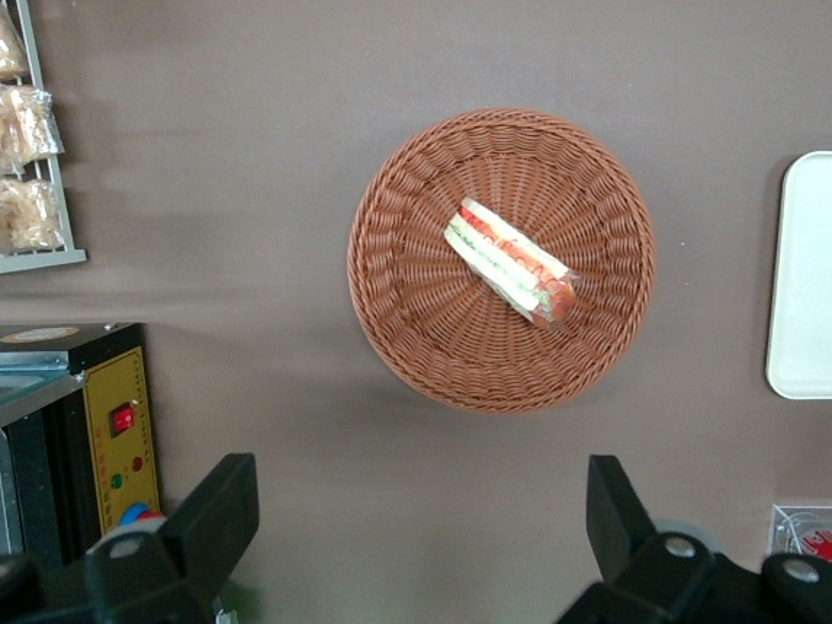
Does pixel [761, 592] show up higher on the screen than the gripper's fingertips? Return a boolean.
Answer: False.
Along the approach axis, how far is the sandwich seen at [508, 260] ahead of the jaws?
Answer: 32.7 centimetres forward.
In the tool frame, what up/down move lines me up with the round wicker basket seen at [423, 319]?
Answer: The up/down offset of the round wicker basket seen at [423, 319] from the tool axis, in the gripper's frame, is 5.6 centimetres down.
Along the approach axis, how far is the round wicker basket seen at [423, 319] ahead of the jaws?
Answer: 42.2 centimetres forward.
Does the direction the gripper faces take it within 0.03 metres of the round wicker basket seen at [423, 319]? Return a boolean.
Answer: False
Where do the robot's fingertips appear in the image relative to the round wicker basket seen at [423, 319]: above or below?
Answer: The robot's fingertips appear below the round wicker basket seen at [423, 319] in the image.
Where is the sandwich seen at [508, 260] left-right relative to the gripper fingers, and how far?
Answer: For the sandwich seen at [508, 260]: 4.8 centimetres to the right.
